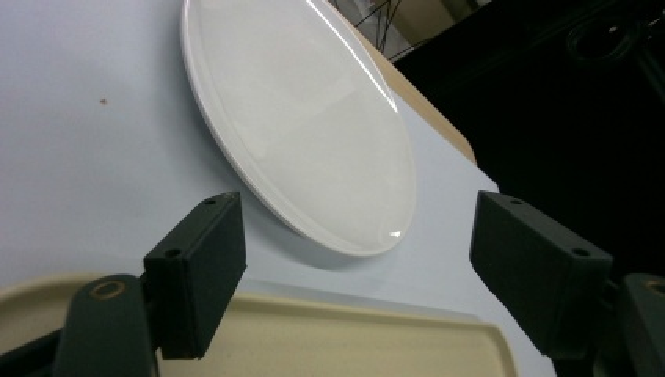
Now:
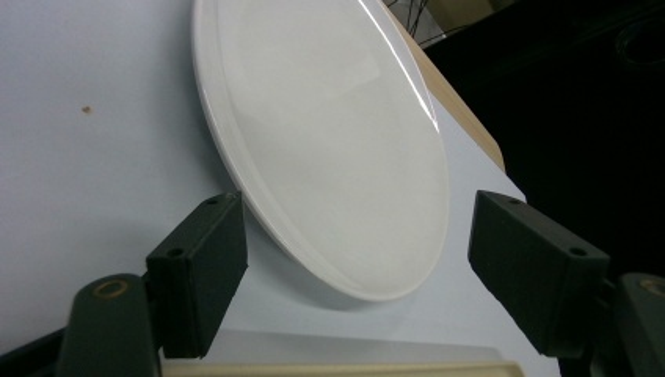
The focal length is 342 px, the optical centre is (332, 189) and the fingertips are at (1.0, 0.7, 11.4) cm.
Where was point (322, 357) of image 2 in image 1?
[314, 307]
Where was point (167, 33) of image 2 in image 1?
[160, 42]
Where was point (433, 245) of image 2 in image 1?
[404, 215]
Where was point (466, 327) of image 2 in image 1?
[443, 292]
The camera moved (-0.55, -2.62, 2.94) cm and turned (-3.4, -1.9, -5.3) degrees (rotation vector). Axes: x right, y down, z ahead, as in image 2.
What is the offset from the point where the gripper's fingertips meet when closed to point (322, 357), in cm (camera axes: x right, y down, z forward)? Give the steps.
Same point in image 1: (314, 307)
Lens distortion: small
Corrected for the turn = (314, 307) rotated by (3.4, 1.9, 5.3) degrees = (316, 283)
Disparity in y = 283 - 357 = -74 px
Pixels from centre = 283 - 189 = 94 px
Depth = (focal length * move down - pixels from centre * move ahead) / disparity = (342 * (-2.62) - 94 * 2.94) / (-74) = (-896.04 - 276.36) / (-74) = -1172.4 / (-74) = 15.8 cm
Right of the camera = (x - centre x) * depth / focal length = (322 - 332) * 15.8 / 342 = -0.5 cm
Down from the camera = (y - centre y) * depth / focal length = (357 - 189) * 15.8 / 342 = 7.8 cm
From the fingertips = (right, down, depth) - fingertips = (-0.5, 7.8, 15.8) - (1.0, 0.7, 11.4) = (-1.5, 7.1, 4.4) cm
If I closed now, would that point be between the fingertips? no
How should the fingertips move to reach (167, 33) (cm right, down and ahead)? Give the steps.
Same point in image 1: (160, 42)
Lens distortion: small
Corrected for the turn = (160, 42) rotated by (3.4, 1.9, 5.3) degrees = (185, 5)
Disparity in y = 5 - 33 = -28 px
Pixels from centre = 5 - 189 = -184 px
Depth = (focal length * move down - pixels from centre * move ahead) / disparity = (342 * (-2.62) - (-184) * 2.94) / (-28) = (-896.04 - (-540.96)) / (-28) = -355.08 / (-28) = 12.7 cm
Right of the camera = (x - centre x) * depth / focal length = (167 - 332) * 12.7 / 342 = -6.1 cm
Down from the camera = (y - centre y) * depth / focal length = (33 - 189) * 12.7 / 342 = -5.8 cm
From the fingertips = (right, down, depth) - fingertips = (-6.1, -5.8, 12.7) - (1.0, 0.7, 11.4) = (-7.1, -6.5, 1.3) cm
If I closed now, would that point be between the fingertips? no
